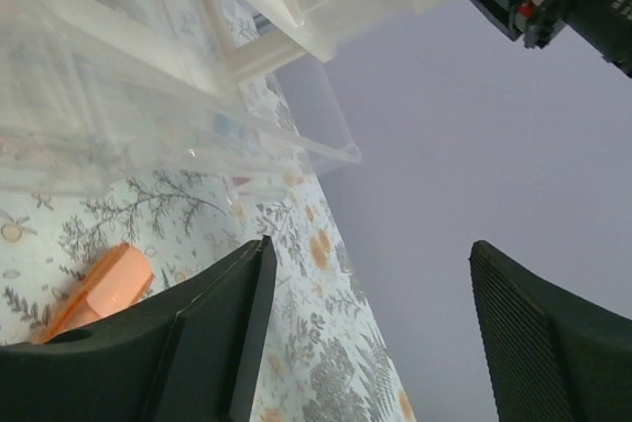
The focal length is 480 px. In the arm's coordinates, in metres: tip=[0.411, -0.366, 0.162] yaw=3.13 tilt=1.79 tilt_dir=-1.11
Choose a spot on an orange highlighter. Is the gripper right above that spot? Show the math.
Orange highlighter: pixel (115, 284)
Where the gripper would land: (7, 403)
Gap right in the image ~ -0.007 m, after correcting for the viewing angle (in raw pixels, the point is right of the landing spot)
Gap up in the image ~ 0.061 m
Image right, in the arm's axes = (cos(yaw), sin(yaw)) = (cos(3.13), sin(3.13)) = (-1.000, 0.012)
Image up, in the arm's axes = (-sin(yaw), cos(yaw)) = (-0.012, -1.000)
Move = gap right * image right + gap up * image up = -0.007 * (-1.000, 0.012) + 0.061 * (-0.012, -1.000) = (0.006, -0.061) m
New position = tip + move = (0.411, -0.366) + (0.006, -0.061) = (0.417, -0.427) m
Length of the move = sqrt(0.006**2 + (-0.061)**2) = 0.061 m
Lined up (within 0.02 m)? 0.061 >= 0.02, so no
